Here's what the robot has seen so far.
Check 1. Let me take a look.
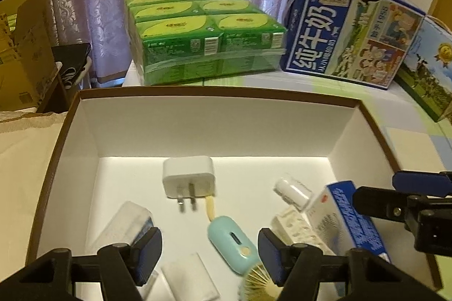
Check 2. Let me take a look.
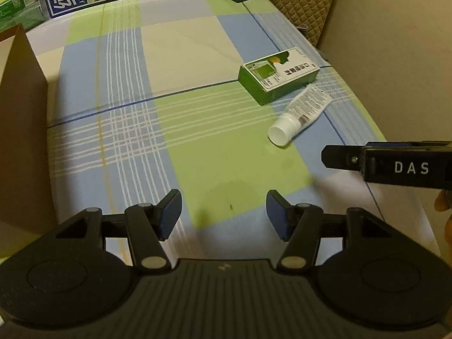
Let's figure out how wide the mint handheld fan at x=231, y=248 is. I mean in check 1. approximately 34 mm
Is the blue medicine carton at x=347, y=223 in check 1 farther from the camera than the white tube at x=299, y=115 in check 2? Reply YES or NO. NO
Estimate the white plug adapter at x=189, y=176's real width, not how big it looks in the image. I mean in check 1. approximately 59 mm
